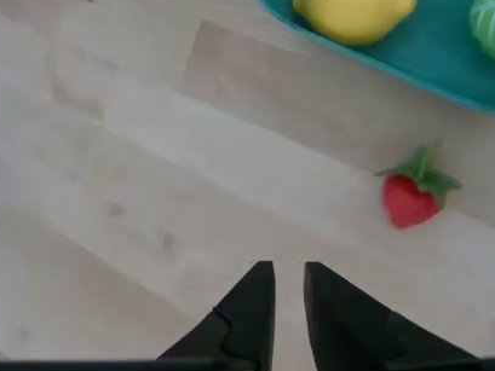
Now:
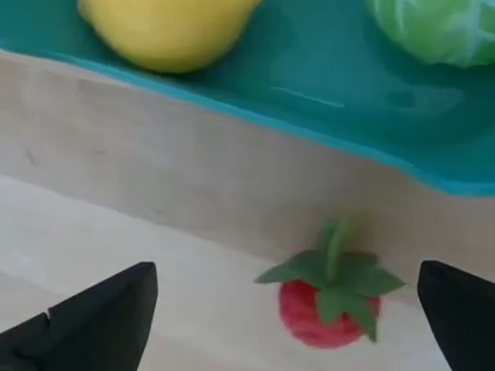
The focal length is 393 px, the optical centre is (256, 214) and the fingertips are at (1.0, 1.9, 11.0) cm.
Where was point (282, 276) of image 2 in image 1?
[390, 175]
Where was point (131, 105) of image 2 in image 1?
[301, 66]
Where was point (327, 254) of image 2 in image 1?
[420, 163]
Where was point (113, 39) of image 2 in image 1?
[319, 20]
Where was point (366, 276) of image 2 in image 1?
[439, 180]
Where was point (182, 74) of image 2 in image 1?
[352, 46]
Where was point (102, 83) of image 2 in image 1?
[284, 50]
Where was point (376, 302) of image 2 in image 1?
[444, 196]
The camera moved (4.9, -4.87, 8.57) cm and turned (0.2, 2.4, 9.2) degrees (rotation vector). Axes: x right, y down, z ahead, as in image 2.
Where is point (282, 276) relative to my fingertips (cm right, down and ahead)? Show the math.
Same point in image 1: (390, 175)
Lens distortion: small
With the camera's turn undone = (390, 175) rotated by (-0.2, -2.4, -9.2) degrees = (364, 158)
Parallax in y = 158 - 276 = -118 px
Pixels from centre = 158 - 214 = -56 px
Depth = (focal length * move down - pixels from centre * move ahead) / parallax = (393 * (-4.87) - (-56) * 8.57) / (-118) = (-1913.91 - (-479.92)) / (-118) = -1433.99 / (-118) = 12.2 cm
Right of the camera = (x - centre x) * depth / focal length = (282 - 256) * 12.2 / 393 = 0.8 cm
Down from the camera = (y - centre y) * depth / focal length = (276 - 214) * 12.2 / 393 = 1.9 cm
Offset = (right, down, depth) - fingertips = (0.8, 1.9, 12.2) - (1.0, 1.9, 11.0) = (-0.2, 0.0, 1.2) cm
Between the fingers? maybe
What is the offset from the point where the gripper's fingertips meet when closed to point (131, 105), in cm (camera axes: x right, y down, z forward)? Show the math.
Same point in image 1: (301, 66)
Lens distortion: small
With the camera's turn undone = (301, 66) rotated by (-0.2, -2.4, -9.2) degrees = (260, 64)
Parallax in x = 260 - 131 = 129 px
Pixels from centre = 260 - 256 = 4 px
Depth = (focal length * move right - pixels from centre * move ahead) / parallax = (393 * 4.9 - 4 * 8.57) / 129 = (1925.7 - 34.28) / 129 = 1891.42 / 129 = 14.7 cm
Right of the camera = (x - centre x) * depth / focal length = (131 - 256) * 14.7 / 393 = -4.7 cm
Down from the camera = (y - centre y) * depth / focal length = (105 - 214) * 14.7 / 393 = -4.1 cm
Offset = (right, down, depth) - fingertips = (-4.7, -4.1, 14.7) - (1.0, 1.9, 11.0) = (-5.7, -6.0, 3.7) cm
Between the fingers? no
